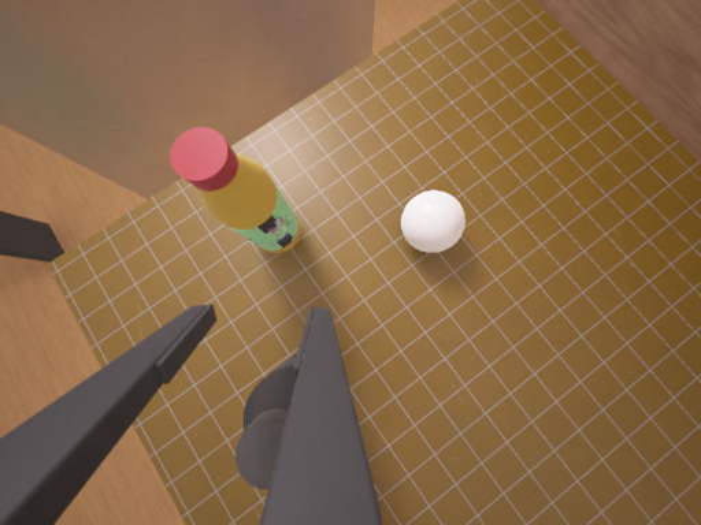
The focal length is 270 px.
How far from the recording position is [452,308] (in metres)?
0.27

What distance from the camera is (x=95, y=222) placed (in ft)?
4.04

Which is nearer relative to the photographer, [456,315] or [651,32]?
[456,315]

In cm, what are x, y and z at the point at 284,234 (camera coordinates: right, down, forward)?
(-5.8, -2.5, 23.8)

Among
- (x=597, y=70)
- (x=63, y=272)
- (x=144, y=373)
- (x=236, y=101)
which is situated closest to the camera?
(x=144, y=373)

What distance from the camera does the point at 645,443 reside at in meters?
0.24

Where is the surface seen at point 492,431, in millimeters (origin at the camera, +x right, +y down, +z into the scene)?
(130, 156, 248)

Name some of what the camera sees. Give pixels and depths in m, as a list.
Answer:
- ball (433, 222): 0.225 m
- bottle (236, 189): 0.159 m

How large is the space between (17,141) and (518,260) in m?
2.14

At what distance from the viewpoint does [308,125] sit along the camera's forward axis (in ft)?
0.99

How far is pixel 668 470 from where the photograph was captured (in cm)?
24.1

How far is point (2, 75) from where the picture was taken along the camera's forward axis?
33.1 cm

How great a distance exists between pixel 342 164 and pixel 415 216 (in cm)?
11.1

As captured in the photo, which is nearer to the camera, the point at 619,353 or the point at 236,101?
the point at 619,353

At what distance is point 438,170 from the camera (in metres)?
0.29

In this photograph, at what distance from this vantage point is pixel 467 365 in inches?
10.16

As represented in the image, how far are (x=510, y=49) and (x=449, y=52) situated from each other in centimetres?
6.9

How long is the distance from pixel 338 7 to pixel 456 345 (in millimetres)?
640
